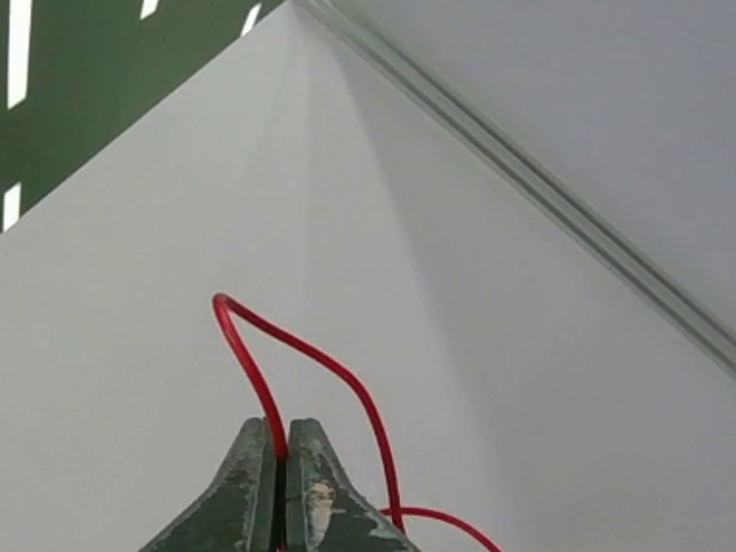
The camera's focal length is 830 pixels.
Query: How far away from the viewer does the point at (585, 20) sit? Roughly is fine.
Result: About 85cm from the camera.
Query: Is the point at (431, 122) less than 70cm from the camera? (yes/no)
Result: no
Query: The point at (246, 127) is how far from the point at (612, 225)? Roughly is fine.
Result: roughly 43cm
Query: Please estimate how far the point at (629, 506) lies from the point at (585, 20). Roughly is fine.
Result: Around 49cm, point to point.
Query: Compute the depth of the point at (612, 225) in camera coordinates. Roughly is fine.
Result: Depth: 99cm.
